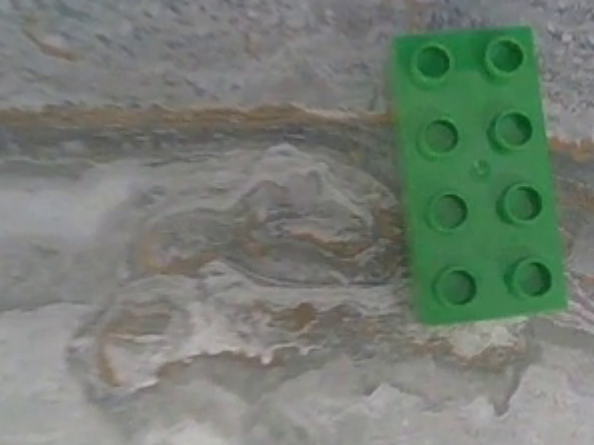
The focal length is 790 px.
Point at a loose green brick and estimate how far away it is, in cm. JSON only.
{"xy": [478, 175], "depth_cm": 17.0}
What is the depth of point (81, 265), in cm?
18.0
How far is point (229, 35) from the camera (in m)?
0.189
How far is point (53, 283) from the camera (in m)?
0.179
